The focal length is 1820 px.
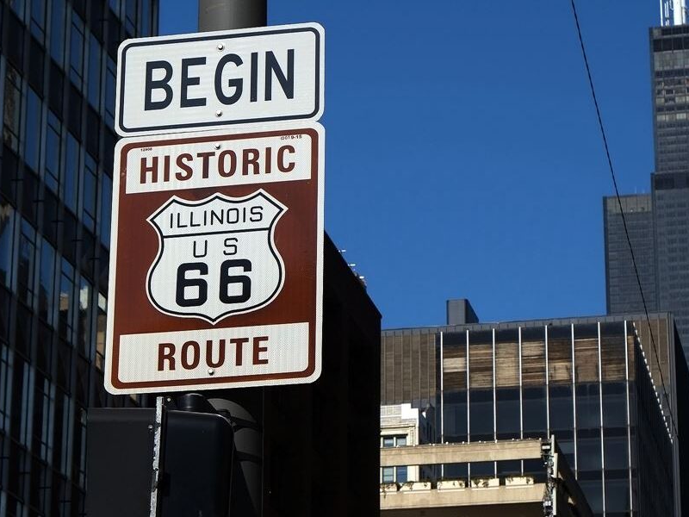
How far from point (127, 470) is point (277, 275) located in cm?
101

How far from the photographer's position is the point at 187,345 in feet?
22.3

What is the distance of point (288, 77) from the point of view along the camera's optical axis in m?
7.10

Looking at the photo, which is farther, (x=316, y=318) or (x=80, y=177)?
(x=80, y=177)

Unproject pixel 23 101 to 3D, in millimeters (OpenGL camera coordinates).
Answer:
(-9320, 4566, -52794)

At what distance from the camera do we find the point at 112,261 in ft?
22.7

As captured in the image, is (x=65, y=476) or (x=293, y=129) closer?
(x=293, y=129)

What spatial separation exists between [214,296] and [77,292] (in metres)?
50.2

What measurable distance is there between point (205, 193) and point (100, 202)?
5299 cm

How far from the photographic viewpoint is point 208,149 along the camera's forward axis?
703cm

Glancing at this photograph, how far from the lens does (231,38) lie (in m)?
7.17

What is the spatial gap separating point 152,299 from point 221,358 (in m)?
0.37

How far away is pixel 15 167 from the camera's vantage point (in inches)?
2028

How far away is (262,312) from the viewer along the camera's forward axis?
677 cm

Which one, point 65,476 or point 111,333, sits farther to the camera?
point 65,476

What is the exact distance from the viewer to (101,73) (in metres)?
60.7

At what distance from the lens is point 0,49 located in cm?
5101

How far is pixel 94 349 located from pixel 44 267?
4.73 metres

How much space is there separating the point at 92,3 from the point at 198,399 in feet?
178

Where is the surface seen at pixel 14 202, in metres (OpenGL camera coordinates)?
(-9.34, 1.60, -51.42)

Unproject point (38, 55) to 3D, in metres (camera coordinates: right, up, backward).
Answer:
(-9.12, 6.04, -54.14)
